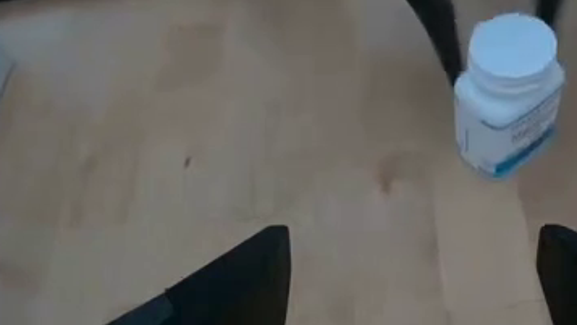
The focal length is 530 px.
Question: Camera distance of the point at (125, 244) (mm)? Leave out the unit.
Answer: 330

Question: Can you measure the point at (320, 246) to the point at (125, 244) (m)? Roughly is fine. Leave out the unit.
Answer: 0.12

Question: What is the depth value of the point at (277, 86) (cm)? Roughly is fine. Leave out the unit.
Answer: 36

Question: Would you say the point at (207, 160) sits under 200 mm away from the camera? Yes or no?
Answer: No

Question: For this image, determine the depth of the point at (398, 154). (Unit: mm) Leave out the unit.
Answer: 306

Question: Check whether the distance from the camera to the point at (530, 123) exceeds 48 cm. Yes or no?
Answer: No

